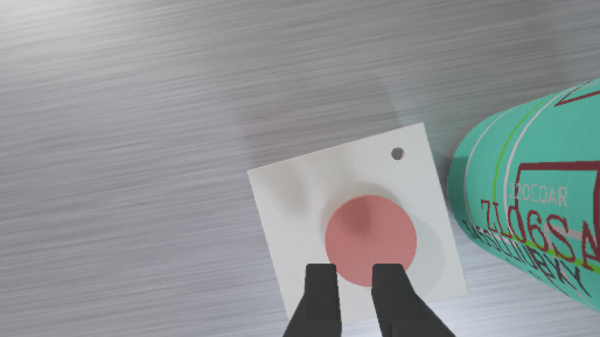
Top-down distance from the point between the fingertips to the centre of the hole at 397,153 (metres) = 0.040
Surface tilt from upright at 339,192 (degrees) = 90
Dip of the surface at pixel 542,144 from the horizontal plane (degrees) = 90
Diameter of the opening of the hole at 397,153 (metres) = 0.005
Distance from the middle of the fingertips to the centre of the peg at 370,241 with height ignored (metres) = 0.009
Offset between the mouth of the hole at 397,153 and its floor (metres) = 0.005
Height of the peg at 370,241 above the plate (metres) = 0.006
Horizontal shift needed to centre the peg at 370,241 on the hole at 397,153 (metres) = 0.031
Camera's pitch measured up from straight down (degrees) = 6
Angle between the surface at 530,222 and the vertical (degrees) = 0
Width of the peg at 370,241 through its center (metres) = 0.031
